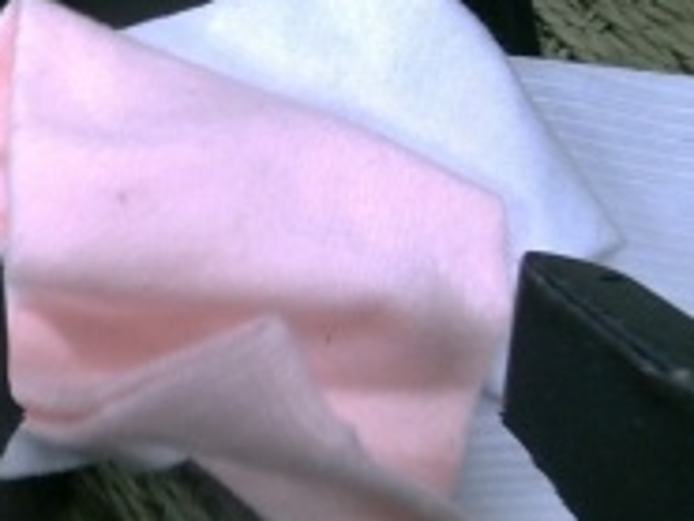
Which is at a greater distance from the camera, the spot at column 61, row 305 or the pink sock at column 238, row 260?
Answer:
pink sock at column 238, row 260
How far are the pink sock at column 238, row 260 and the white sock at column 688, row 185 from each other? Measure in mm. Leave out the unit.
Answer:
97
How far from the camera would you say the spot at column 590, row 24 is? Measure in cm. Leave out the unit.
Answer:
18.6
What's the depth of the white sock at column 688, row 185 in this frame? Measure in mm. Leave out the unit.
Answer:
171
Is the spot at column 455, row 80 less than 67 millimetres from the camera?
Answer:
no
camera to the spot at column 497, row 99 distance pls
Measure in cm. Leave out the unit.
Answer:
15.3
